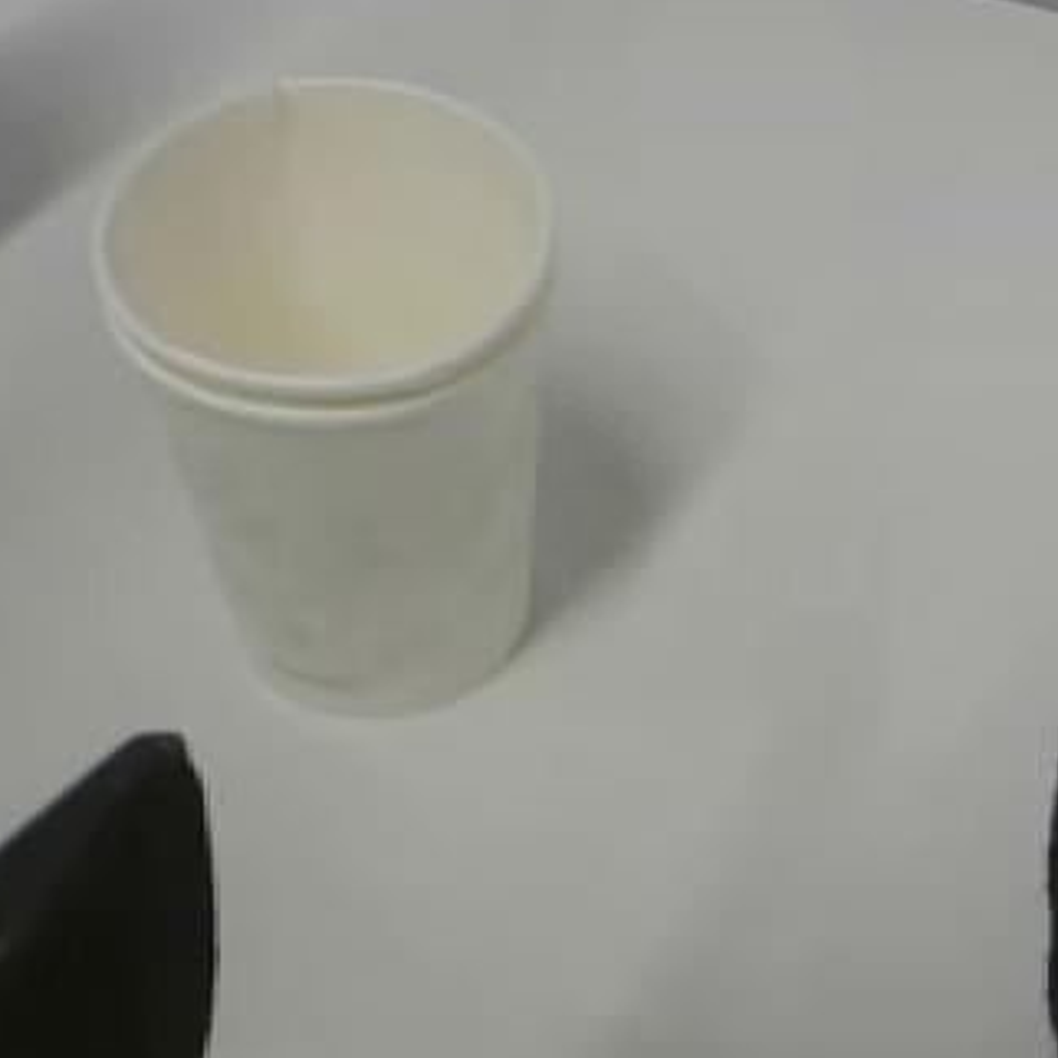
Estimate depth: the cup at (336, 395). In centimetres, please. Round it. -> about 21 cm
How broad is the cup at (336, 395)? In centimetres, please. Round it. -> about 6 cm
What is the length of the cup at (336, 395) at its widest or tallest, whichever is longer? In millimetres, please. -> about 102 mm
